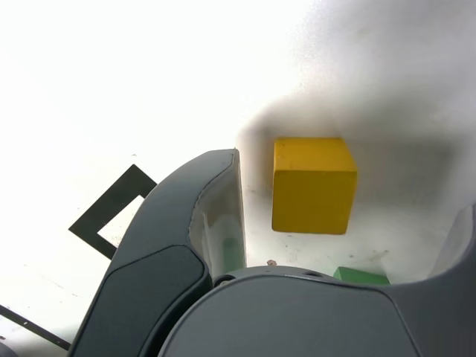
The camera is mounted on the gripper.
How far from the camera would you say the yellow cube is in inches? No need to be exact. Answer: approximately 5 inches
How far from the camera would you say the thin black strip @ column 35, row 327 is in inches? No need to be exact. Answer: approximately 13 inches
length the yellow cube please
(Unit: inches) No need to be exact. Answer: approximately 2 inches
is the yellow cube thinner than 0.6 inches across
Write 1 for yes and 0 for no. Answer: 0
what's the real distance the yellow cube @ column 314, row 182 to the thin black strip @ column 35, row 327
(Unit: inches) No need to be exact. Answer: approximately 15 inches
